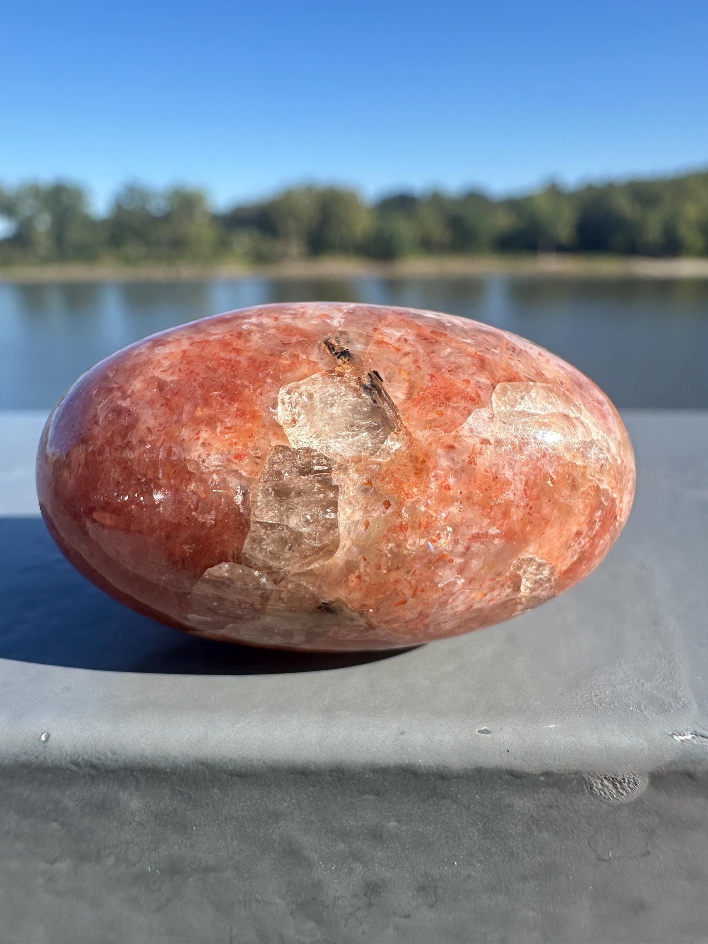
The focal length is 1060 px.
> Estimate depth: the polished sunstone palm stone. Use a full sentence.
The range from the camera to the polished sunstone palm stone is 10.6 cm.
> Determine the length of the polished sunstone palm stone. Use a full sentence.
In real life, the polished sunstone palm stone is about 6.2 cm long.
